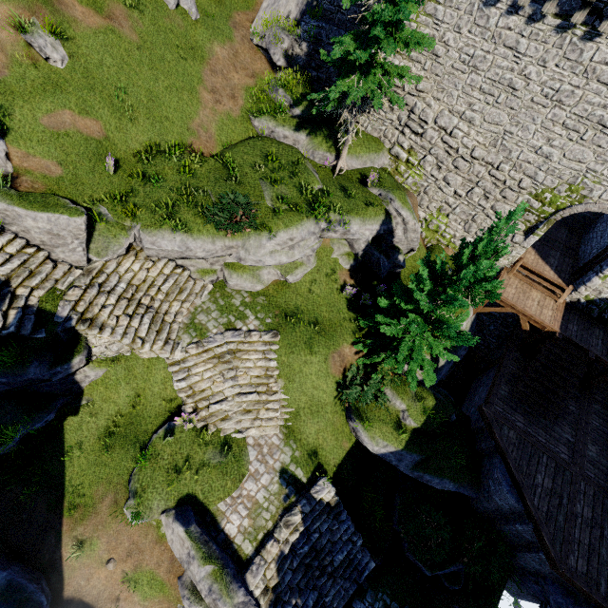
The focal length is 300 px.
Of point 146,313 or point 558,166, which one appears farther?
point 558,166

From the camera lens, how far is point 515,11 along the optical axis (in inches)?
433

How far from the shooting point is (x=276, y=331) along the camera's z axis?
1262 cm

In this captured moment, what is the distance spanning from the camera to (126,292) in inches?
444

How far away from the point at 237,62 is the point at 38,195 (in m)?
12.0

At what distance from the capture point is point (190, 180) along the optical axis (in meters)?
12.9

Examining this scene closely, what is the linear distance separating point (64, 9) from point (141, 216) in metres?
8.21

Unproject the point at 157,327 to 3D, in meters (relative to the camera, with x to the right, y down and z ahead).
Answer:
(-5.45, 0.86, 11.29)

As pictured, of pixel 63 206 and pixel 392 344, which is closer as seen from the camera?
pixel 63 206

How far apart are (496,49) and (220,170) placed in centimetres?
1203

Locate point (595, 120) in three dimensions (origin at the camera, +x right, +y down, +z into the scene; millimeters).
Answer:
(10813, -6826, 11289)

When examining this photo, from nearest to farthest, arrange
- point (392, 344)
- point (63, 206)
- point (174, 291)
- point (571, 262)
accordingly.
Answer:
point (63, 206)
point (174, 291)
point (392, 344)
point (571, 262)

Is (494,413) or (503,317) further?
(503,317)

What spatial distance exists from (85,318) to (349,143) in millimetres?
12741

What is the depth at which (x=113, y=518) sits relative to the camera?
32.8 ft

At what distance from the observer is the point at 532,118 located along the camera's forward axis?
12312 mm

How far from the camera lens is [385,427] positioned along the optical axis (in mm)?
12391

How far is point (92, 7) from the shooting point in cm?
1206

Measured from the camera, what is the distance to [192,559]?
8.97 meters

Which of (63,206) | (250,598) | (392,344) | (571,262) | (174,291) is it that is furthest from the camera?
(571,262)

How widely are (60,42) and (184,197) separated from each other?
7069 millimetres

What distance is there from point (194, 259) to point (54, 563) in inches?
442

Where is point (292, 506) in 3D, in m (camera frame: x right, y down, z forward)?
(-0.43, 7.27, 10.89)
